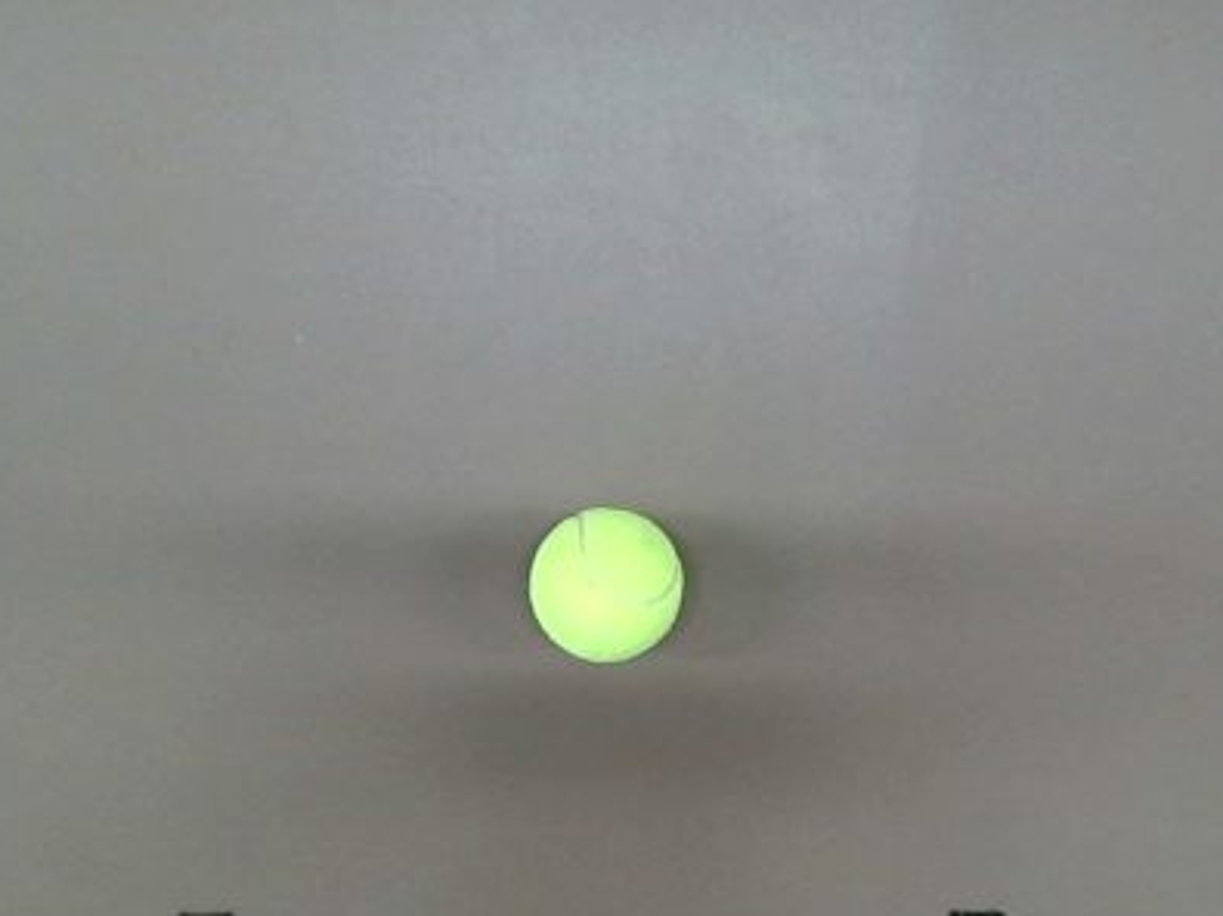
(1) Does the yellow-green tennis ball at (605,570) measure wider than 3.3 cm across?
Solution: Yep
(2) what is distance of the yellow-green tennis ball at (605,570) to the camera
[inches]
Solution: Around 18.3 in
